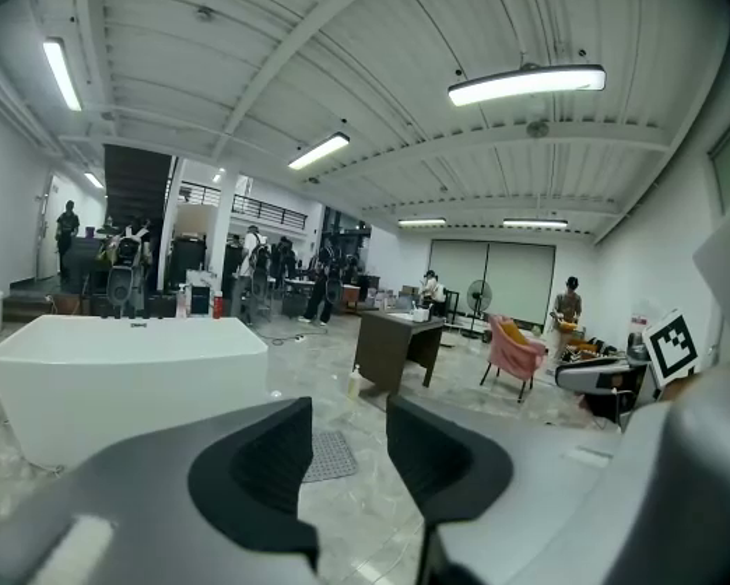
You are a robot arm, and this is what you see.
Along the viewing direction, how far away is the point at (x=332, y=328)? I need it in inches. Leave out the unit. 156.7
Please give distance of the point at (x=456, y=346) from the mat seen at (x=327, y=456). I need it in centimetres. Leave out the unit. 361.3
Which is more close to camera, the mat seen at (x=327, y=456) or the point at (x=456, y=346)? mat seen at (x=327, y=456)
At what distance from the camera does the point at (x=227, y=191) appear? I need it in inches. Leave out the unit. 116.5
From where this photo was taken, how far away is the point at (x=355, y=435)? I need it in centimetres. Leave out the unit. 123.7
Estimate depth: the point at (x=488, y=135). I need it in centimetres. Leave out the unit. 184.0
